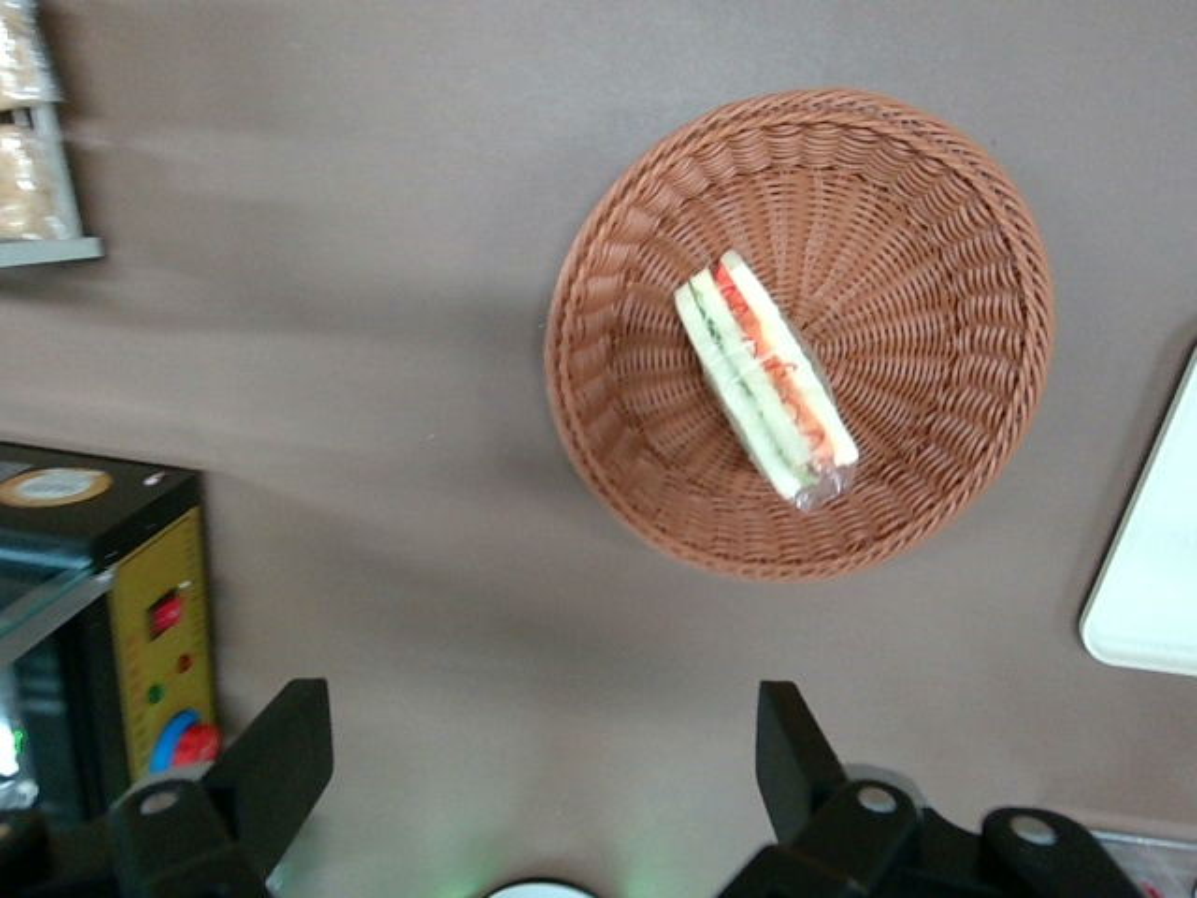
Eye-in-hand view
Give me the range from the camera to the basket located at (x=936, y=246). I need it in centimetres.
44.3 centimetres
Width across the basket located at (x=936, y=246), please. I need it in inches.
11.4 inches
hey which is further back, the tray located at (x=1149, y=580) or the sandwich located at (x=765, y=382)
The tray
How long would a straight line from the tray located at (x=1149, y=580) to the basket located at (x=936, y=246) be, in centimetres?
30.3 centimetres
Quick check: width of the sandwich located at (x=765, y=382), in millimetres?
52 millimetres
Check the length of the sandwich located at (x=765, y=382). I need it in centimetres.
15.3 centimetres
